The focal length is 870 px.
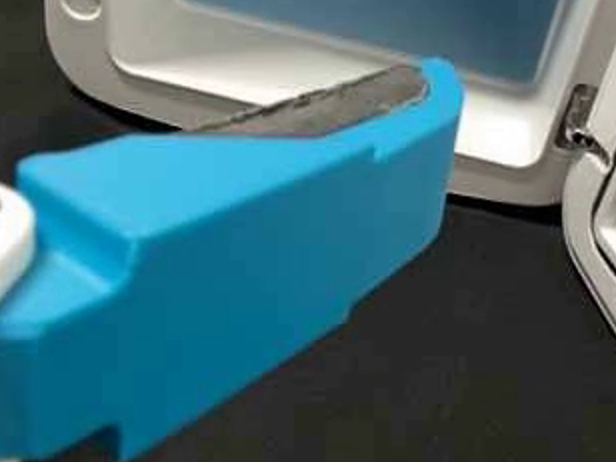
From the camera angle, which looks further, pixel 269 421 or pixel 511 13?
pixel 511 13

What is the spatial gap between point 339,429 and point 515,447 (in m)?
0.06

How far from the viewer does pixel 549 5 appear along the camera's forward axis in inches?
18.51

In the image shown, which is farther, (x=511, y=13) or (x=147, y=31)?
(x=511, y=13)

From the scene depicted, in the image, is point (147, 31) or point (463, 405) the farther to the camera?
point (147, 31)

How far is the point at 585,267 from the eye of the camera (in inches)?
14.87

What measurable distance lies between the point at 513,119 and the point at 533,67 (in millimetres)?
46

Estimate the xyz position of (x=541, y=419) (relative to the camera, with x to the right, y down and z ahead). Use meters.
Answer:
(0.087, 0.070, 0.326)

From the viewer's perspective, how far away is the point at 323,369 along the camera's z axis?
33.2 cm

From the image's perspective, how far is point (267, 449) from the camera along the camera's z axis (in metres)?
0.30

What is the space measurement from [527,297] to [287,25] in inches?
7.96

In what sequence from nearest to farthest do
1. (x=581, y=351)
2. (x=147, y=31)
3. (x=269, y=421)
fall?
(x=269, y=421), (x=581, y=351), (x=147, y=31)

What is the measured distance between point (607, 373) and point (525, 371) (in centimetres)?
3.5

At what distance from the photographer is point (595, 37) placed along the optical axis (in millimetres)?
358

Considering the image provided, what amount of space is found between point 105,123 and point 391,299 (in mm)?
166

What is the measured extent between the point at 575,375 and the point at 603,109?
11.2cm

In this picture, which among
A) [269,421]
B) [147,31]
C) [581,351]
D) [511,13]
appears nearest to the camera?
[269,421]

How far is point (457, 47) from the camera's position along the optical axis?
483 millimetres

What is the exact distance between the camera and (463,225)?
0.41 meters

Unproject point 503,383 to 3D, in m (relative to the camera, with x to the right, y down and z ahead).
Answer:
(0.075, 0.059, 0.337)

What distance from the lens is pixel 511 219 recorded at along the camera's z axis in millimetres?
416

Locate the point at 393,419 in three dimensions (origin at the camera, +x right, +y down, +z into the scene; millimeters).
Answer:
(31, 67, 319)

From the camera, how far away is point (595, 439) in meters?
0.32
